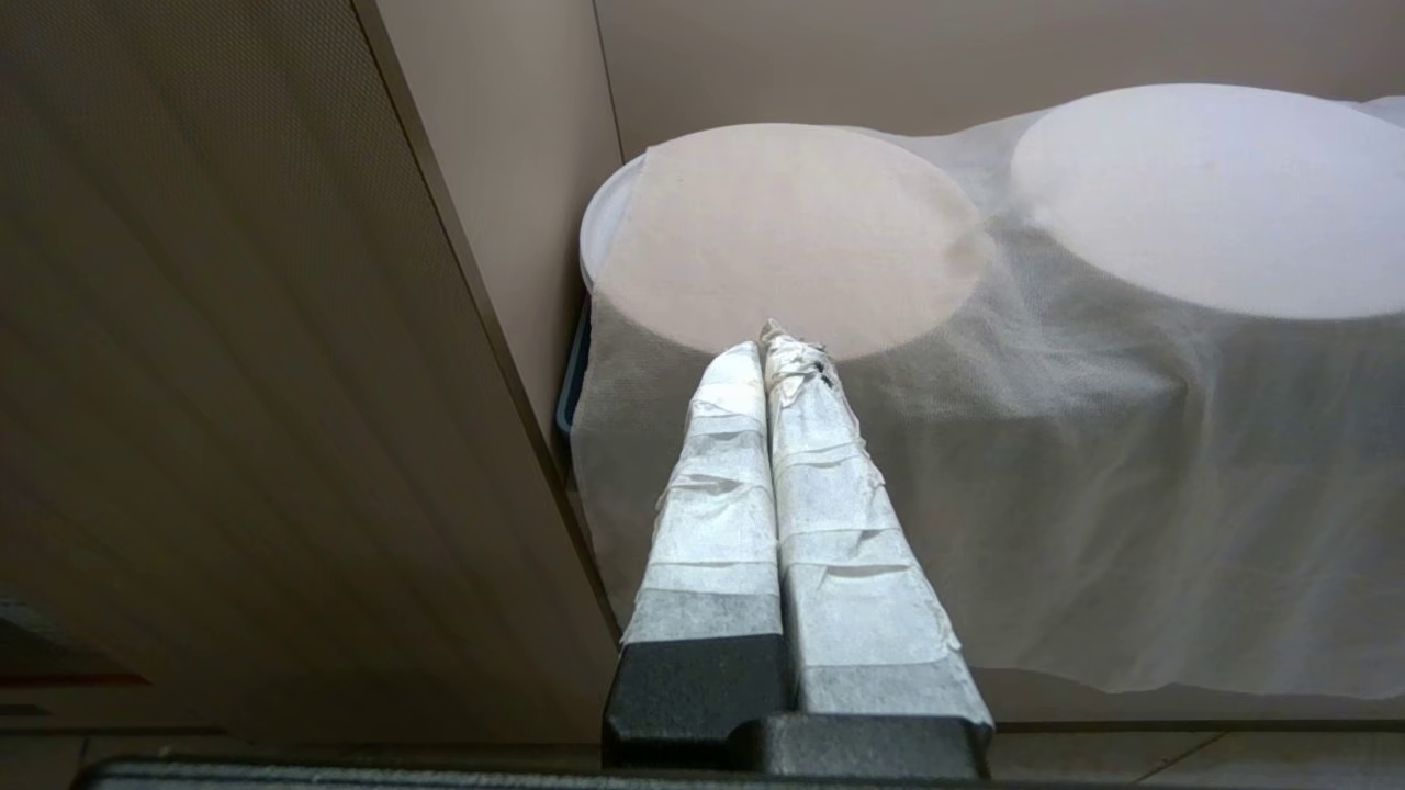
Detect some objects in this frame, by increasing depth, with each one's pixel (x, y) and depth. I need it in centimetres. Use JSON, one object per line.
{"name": "sheer white cloth", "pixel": [1157, 440], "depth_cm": 36.7}
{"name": "dark blue plastic container", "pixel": [570, 394], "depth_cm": 38.3}

